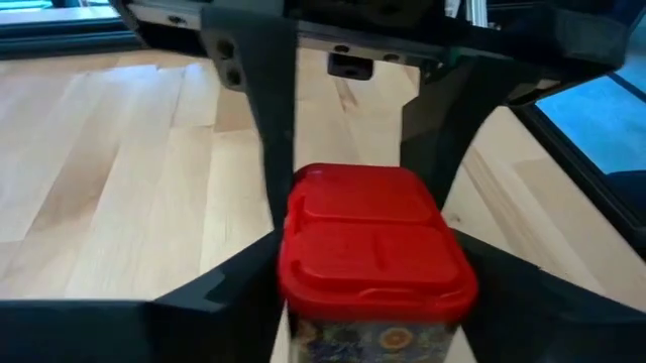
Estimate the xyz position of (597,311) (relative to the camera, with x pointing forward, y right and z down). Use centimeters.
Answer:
(5.6, 4.7, 2.2)

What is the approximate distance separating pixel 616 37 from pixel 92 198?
1.176 ft

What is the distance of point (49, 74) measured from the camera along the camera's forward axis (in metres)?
0.42

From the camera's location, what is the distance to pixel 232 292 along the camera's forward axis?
0.06 metres

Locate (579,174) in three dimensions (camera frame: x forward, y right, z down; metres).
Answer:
(0.293, 0.230, -0.009)

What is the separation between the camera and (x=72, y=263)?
9.60 inches

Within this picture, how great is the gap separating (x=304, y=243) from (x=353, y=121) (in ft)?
0.94

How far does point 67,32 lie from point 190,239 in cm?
43.8

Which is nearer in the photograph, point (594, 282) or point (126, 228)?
point (594, 282)

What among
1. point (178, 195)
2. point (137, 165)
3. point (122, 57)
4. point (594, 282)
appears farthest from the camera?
point (122, 57)

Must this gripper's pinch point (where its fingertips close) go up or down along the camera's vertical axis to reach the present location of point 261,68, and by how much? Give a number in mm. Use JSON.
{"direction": "up", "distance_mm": 56}

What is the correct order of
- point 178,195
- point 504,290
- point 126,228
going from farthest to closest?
1. point 178,195
2. point 126,228
3. point 504,290

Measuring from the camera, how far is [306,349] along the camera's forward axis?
78 millimetres

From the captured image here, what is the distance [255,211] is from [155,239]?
0.08m

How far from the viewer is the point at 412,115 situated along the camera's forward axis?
0.484 feet

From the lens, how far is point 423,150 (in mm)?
130

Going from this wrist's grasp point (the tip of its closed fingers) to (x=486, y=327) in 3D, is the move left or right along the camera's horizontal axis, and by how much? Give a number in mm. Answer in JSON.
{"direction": "right", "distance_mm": 28}

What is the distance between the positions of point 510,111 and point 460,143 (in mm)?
300

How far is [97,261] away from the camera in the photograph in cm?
24.4

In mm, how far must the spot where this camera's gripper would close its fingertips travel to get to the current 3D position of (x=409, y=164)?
51

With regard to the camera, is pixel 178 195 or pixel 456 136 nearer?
pixel 456 136

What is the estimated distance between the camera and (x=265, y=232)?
10.29 inches

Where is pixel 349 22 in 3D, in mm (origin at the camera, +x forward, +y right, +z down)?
(114, 8, -57)

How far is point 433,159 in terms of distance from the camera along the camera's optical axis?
12.2cm

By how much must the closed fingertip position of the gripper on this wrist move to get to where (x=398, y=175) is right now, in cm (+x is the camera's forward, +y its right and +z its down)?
(0.1, 1.4, -2.2)

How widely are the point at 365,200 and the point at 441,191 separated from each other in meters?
0.04

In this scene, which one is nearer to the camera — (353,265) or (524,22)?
(353,265)
